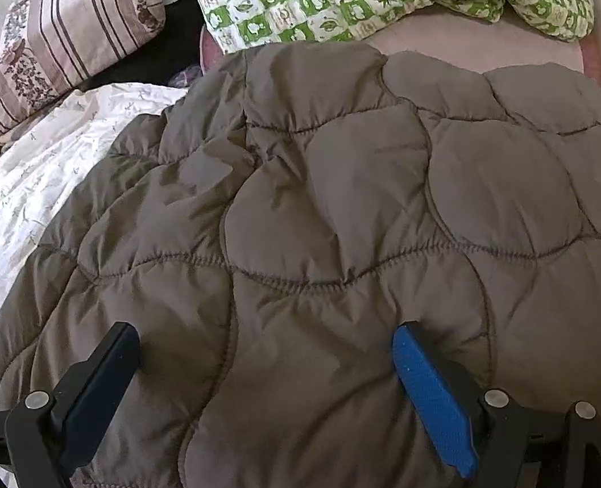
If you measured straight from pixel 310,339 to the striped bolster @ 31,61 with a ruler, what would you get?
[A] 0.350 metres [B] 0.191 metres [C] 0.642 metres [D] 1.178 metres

C

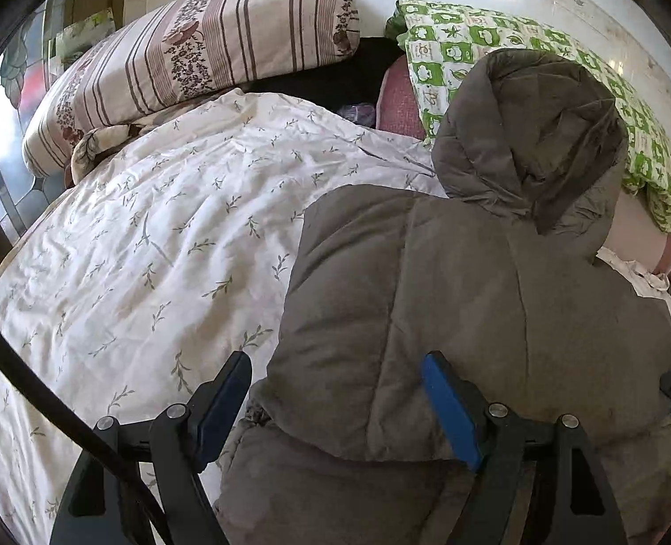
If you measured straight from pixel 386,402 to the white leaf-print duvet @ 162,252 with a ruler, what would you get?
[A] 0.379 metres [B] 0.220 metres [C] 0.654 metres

B

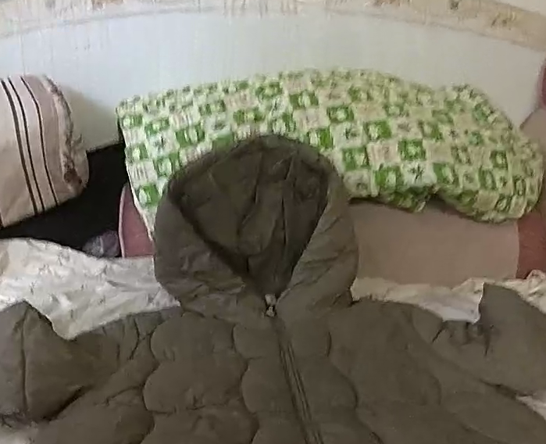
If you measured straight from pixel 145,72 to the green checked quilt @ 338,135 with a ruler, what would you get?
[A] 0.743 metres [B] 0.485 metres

B

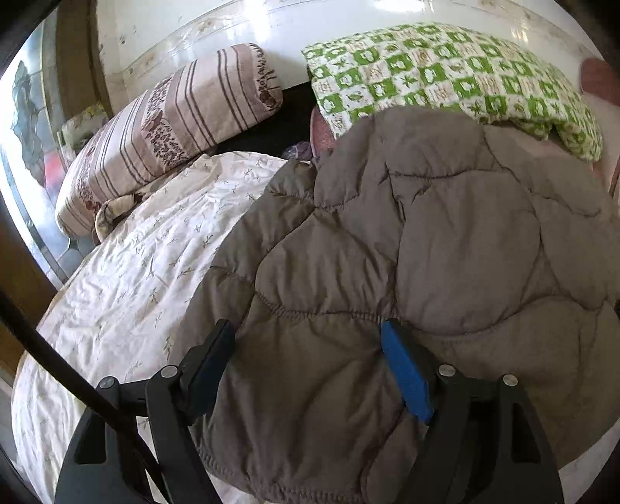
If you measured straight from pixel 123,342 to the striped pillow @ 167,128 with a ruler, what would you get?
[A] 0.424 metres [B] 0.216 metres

A

